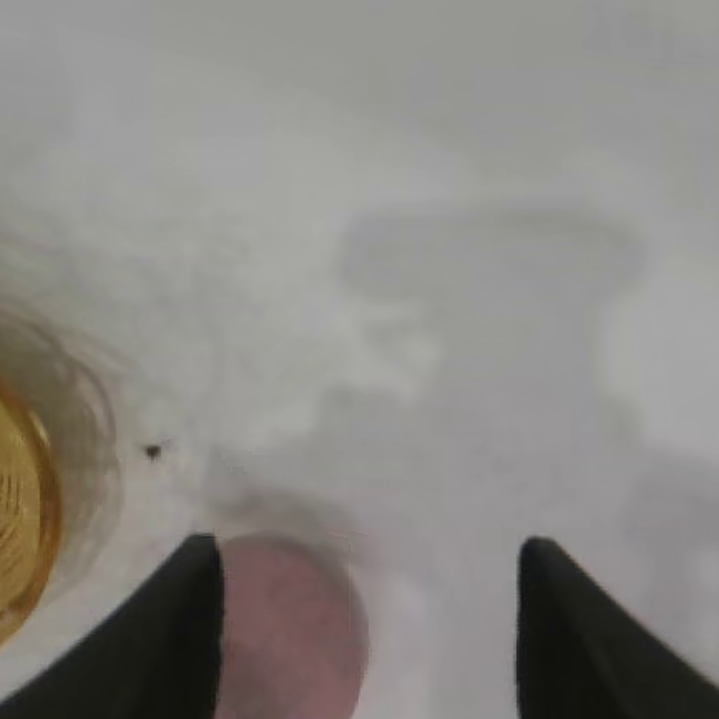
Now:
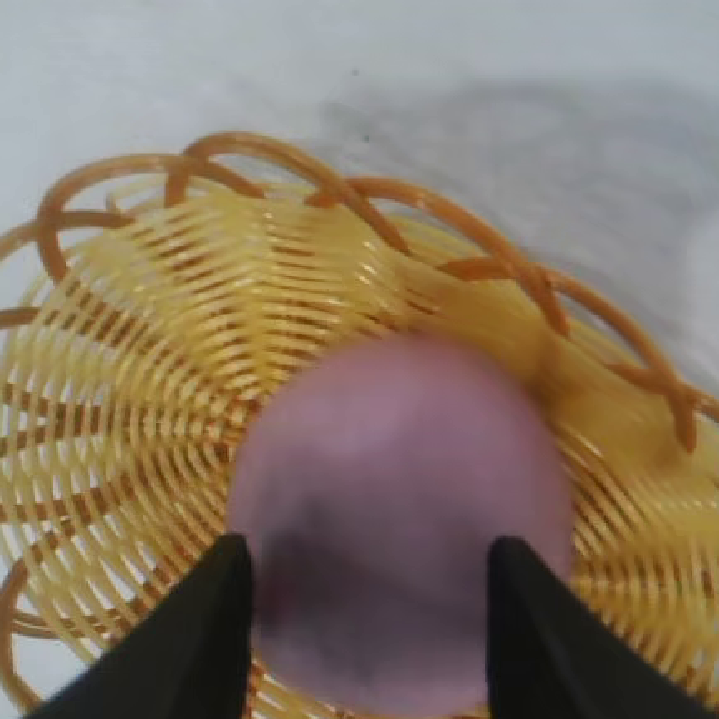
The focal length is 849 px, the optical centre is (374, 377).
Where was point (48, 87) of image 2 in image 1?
out of view
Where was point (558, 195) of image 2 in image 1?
out of view
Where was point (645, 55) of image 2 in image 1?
out of view
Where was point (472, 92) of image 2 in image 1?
out of view
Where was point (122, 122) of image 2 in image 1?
out of view
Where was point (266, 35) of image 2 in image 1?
out of view
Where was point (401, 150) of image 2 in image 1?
out of view
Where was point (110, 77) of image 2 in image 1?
out of view
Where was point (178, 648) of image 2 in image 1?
on the gripper
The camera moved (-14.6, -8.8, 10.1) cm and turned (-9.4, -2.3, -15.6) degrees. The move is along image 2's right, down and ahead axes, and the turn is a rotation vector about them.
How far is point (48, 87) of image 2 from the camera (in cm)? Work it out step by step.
In image 1: out of view, so can't triangulate
Depth by eye: about 20.2 cm
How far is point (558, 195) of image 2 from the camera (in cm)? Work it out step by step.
In image 1: out of view, so can't triangulate
Depth by eye: about 18.0 cm
